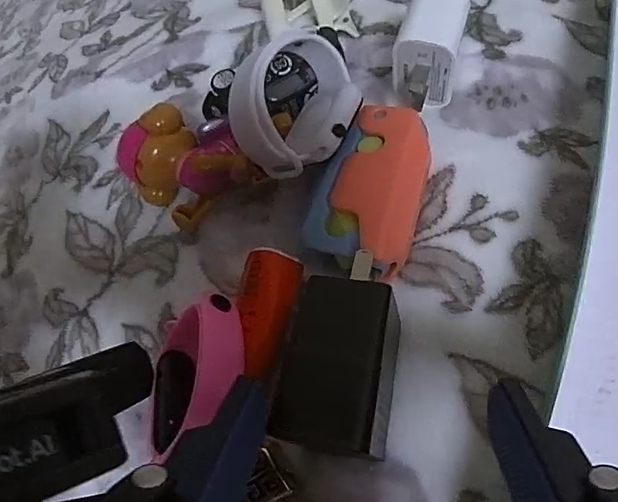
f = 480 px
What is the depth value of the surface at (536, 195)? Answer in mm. 175 mm
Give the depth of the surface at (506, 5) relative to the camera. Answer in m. 0.228 m
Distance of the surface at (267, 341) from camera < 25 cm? Yes
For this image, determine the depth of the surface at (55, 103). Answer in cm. 28.5 cm
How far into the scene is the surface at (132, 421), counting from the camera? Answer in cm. 18.1 cm
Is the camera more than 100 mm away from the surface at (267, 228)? Yes
